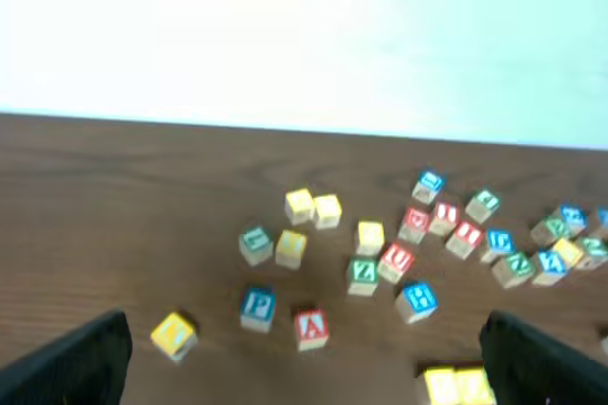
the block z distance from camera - 0.369 meters
